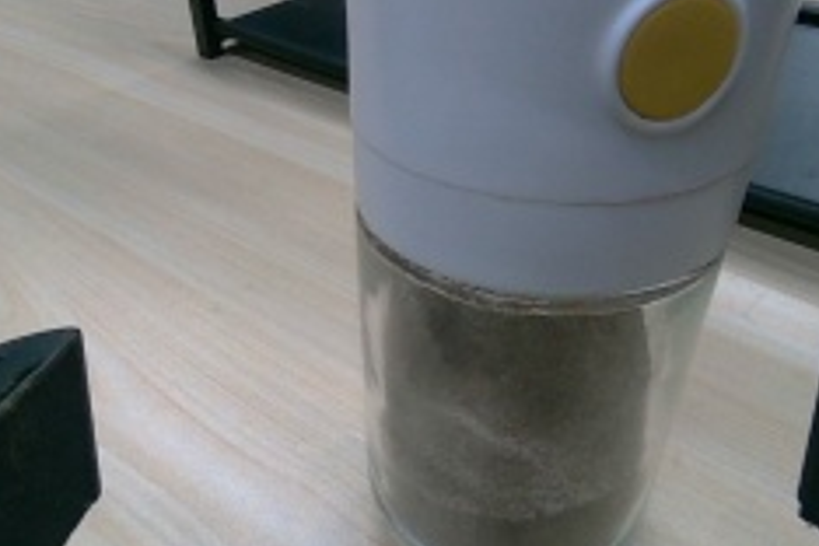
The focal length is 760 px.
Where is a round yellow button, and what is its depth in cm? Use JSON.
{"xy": [680, 50], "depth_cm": 7.9}
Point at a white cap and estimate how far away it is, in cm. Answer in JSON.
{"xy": [572, 12], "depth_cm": 7.6}
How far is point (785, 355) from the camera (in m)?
0.210
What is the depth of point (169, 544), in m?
0.163
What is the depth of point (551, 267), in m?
0.096
